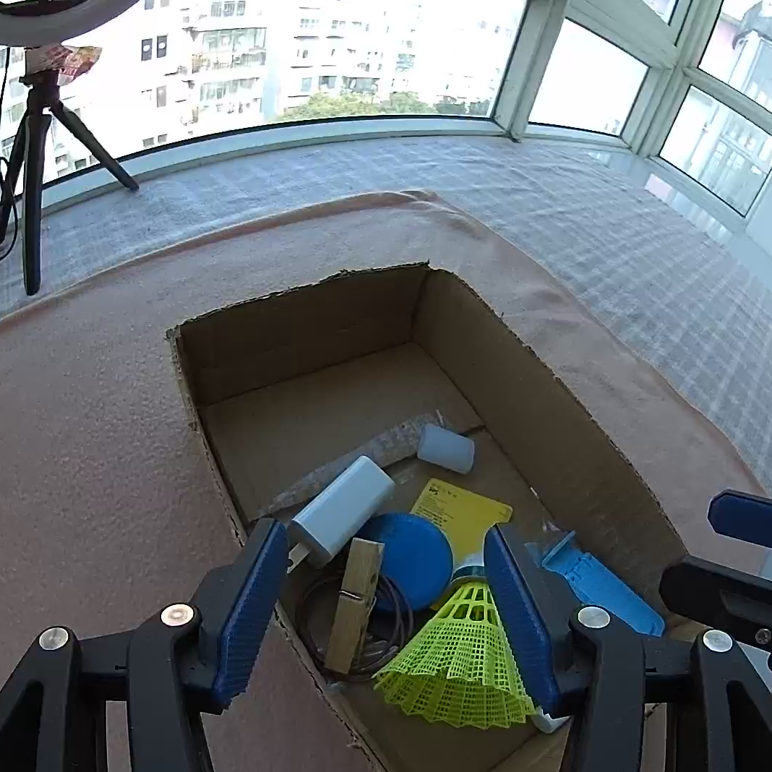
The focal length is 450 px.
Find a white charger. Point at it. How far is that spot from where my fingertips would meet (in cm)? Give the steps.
Where the fingertips would meet: at (385, 525), depth ≈ 13.1 cm
White charger: at (341, 511), depth ≈ 18.4 cm
Forward = object depth - fingertip depth = 18.4 - 13.1 = 5.3 cm
Right of the fingertips ≈ -1.9 cm
Down from the fingertips ≈ 0.8 cm
Distance = √(forward² + right² + down²) = √(5.3² + (-1.9)² + 0.8²) = 5.7 cm
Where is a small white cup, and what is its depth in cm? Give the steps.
Pixel: (446, 447)
Opposite edges: (418, 438), (474, 460)
Size in the image = √((474 - 418)² + (460 - 438)²) = 60 px
Physical size ≈ 3.4 cm
Depth = focal length · physical size / size in the image = 450 · 3.4 / 60 = 25.5 cm
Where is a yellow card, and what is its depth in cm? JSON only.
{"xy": [460, 504], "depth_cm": 23.4}
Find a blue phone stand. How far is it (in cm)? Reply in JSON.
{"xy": [601, 587], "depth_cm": 19.1}
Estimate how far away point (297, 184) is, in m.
0.448
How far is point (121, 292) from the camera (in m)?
0.296
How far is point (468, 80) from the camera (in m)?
0.641
